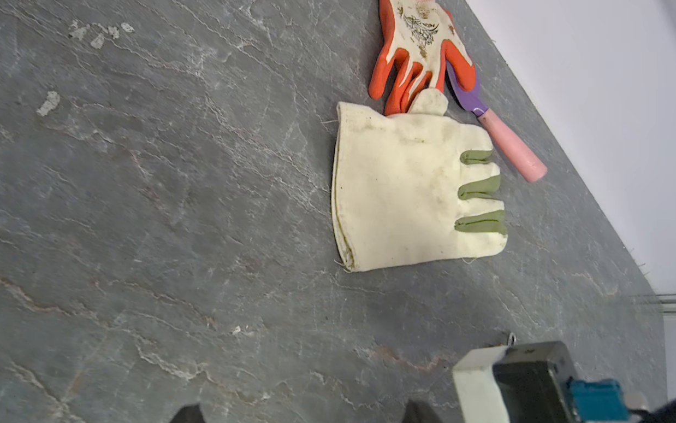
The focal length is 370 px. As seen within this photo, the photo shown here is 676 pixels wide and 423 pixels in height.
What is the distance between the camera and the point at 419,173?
368 millimetres

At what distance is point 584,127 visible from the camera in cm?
64.1

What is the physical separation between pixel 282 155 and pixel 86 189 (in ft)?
0.438

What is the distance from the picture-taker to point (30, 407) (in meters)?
0.156

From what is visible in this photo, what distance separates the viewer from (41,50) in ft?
0.614

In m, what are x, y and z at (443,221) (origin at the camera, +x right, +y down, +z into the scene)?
(0.102, 0.009, 0.378)

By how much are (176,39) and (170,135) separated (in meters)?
0.066

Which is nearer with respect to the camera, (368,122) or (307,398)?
(307,398)

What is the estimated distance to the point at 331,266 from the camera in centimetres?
28.7

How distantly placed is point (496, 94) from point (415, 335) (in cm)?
35.2

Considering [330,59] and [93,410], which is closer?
[93,410]

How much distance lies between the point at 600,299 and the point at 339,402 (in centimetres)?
52.4

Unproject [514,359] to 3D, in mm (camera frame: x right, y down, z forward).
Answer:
(78, 63, 176)

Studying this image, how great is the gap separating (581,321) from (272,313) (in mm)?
494

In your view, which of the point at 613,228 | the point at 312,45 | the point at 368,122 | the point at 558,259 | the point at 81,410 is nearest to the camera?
the point at 81,410

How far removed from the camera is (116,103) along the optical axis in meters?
0.207

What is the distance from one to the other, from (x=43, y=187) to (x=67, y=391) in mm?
97

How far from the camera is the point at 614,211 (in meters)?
0.736

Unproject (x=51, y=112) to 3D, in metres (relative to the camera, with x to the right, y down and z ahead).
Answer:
(-0.156, -0.050, 0.185)

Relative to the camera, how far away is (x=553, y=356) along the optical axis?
0.567ft

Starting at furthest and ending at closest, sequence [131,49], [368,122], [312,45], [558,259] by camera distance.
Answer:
[558,259]
[312,45]
[368,122]
[131,49]

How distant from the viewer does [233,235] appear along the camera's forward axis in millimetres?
240

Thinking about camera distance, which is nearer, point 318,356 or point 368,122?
point 318,356
